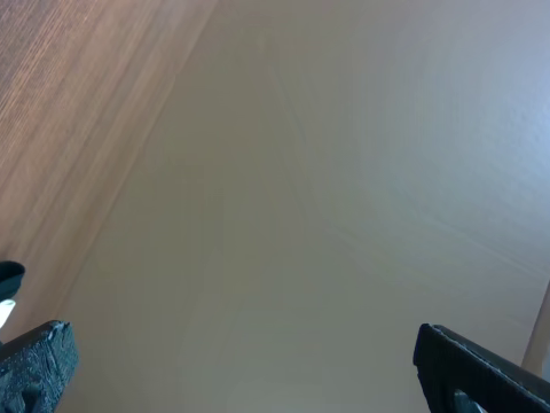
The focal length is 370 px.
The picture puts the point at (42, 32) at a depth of 0.22 m.
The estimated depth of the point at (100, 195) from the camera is 0.49 m.
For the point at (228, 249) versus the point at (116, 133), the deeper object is the point at (228, 249).
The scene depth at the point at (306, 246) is 0.62 m.
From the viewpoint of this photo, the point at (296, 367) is 0.60 m away.
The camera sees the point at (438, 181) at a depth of 0.68 m.
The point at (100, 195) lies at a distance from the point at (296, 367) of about 0.40 m.
